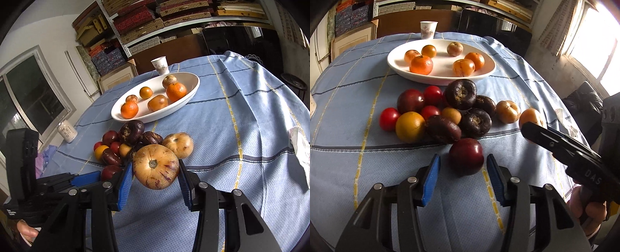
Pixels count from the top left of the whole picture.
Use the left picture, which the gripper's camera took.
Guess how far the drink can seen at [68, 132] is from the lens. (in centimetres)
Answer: Approximately 38.0 centimetres.
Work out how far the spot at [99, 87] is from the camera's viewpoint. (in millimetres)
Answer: Approximately 1581 millimetres.
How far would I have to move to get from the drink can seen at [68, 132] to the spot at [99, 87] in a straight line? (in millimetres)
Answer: Approximately 1469 millimetres.
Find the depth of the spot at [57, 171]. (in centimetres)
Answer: Approximately 28.7 centimetres.
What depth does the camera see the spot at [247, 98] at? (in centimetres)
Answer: Approximately 19.0 centimetres.
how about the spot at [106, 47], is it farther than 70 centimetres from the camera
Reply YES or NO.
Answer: YES.
